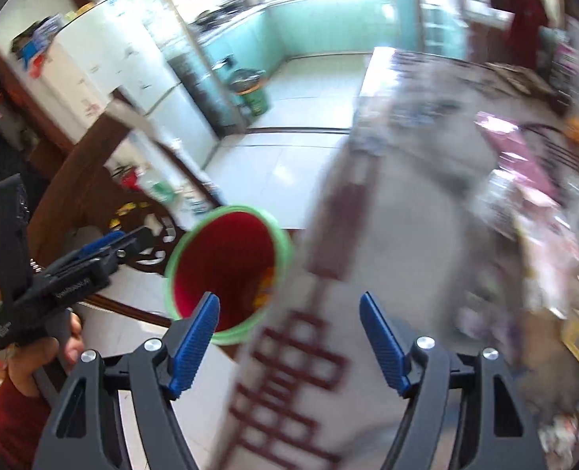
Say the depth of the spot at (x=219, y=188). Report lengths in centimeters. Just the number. 151.1
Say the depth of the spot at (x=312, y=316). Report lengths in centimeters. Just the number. 23.6
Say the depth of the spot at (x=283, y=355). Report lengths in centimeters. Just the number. 22.5
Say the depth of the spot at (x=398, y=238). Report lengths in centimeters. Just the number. 24.5
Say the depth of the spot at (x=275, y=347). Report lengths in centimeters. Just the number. 23.3
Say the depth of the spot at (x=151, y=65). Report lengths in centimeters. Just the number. 103.3
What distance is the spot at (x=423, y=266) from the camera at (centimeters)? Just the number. 22.3
